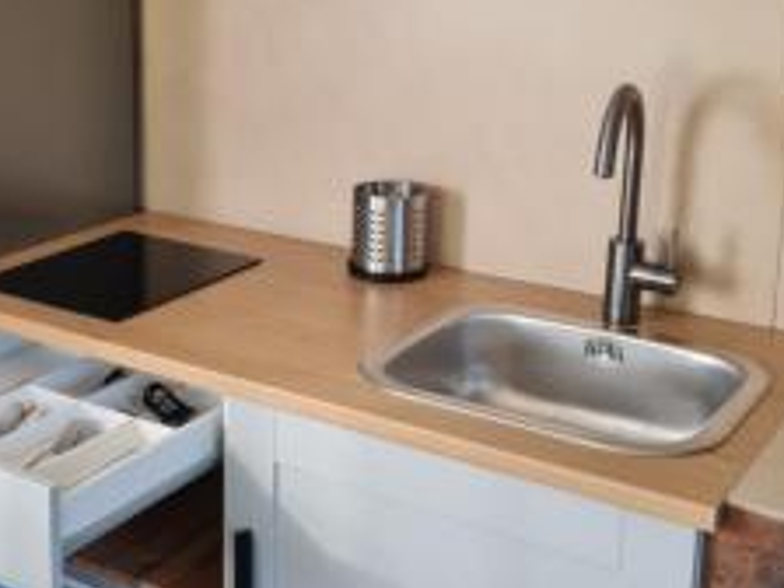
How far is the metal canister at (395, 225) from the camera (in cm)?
192.9
